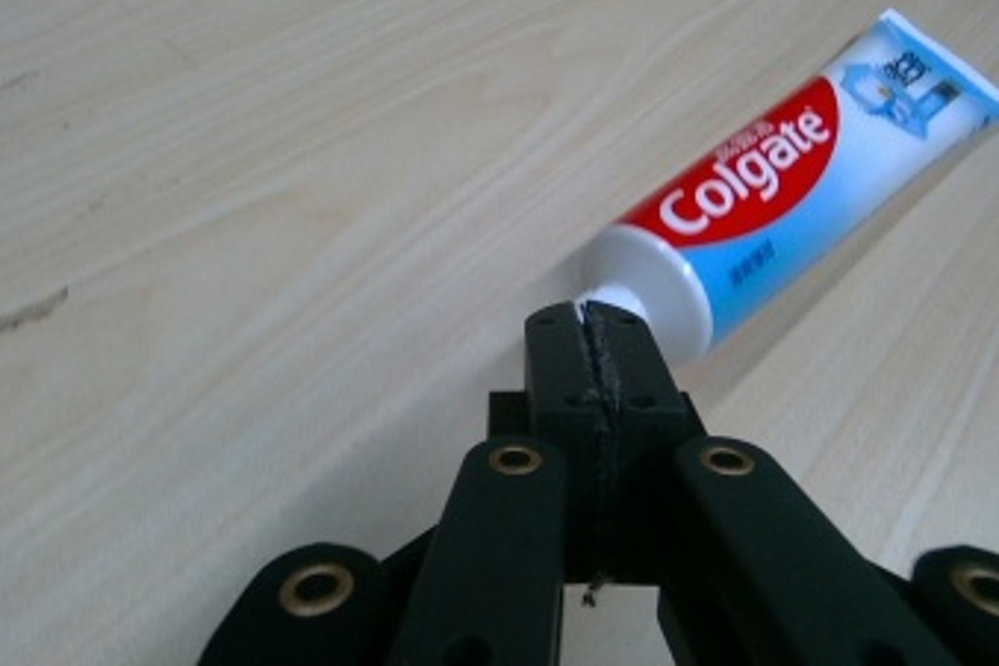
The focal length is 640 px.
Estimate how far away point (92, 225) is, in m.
0.168
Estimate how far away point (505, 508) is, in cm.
6.3
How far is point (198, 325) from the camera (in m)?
0.156
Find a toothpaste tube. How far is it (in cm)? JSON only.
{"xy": [735, 228], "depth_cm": 14.6}
